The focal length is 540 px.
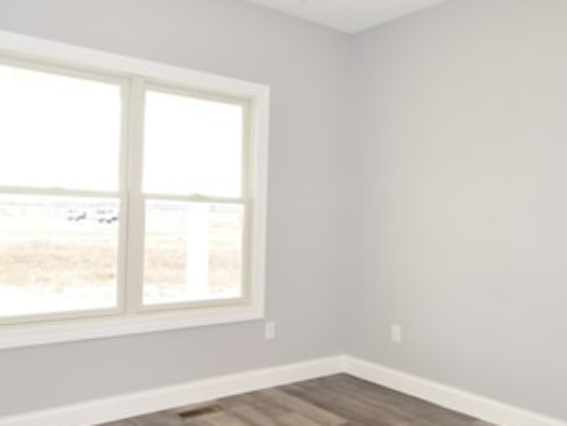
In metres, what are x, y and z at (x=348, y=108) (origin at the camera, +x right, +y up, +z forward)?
(0.55, 0.90, 4.60)

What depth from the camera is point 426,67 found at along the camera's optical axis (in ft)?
13.2

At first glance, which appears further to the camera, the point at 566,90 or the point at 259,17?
the point at 259,17

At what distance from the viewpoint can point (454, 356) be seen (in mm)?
3792

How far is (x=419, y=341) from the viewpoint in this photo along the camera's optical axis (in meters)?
4.02

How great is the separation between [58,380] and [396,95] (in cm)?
310

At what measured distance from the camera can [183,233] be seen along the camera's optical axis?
12.4 feet

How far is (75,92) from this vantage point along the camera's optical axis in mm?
3244

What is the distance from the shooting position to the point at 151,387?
11.5ft

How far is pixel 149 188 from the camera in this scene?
3574 mm

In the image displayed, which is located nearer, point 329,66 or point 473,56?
point 473,56

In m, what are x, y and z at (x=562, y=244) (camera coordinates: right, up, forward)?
(1.64, -0.18, 3.25)

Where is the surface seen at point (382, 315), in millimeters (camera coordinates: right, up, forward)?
(768, -793, 4298)

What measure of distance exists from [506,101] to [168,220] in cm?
238

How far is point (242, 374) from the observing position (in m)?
3.93

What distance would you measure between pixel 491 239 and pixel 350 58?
198cm

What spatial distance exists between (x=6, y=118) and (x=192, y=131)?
1227mm

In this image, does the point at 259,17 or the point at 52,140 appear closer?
the point at 52,140

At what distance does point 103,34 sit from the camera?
3.26 metres

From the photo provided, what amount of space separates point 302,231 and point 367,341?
1.03m

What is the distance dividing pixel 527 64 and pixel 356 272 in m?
2.03
